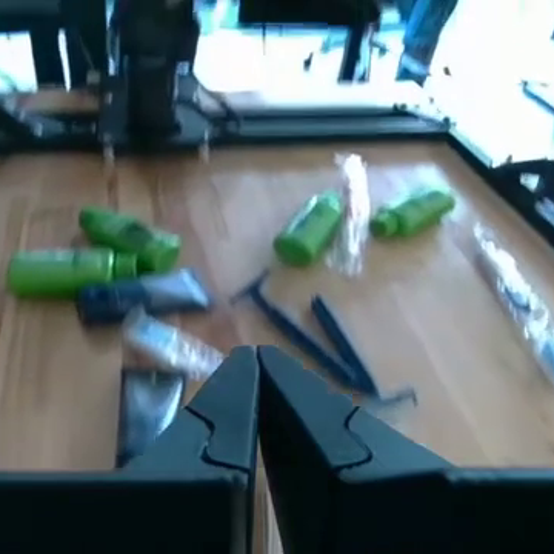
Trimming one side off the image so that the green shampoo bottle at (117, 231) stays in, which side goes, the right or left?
right
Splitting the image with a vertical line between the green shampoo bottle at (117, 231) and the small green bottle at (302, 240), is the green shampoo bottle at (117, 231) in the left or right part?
left
